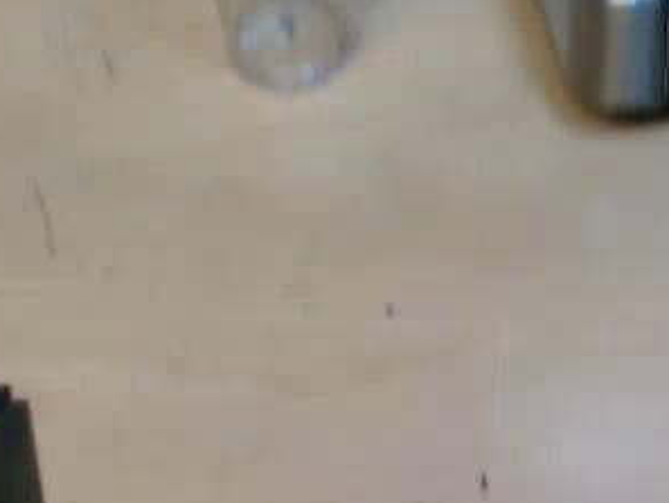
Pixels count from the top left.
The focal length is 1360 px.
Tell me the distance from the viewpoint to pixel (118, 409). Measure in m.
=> The depth is 0.366 metres.
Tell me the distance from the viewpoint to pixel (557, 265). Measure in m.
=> The depth is 0.383 metres.
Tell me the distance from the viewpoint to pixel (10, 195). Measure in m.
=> The depth is 0.405 metres.
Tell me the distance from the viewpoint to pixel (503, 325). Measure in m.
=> The depth is 0.373 metres.
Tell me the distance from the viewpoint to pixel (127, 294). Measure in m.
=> The depth is 0.385 metres.
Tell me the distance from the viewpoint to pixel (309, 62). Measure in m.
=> The depth is 0.416 metres.
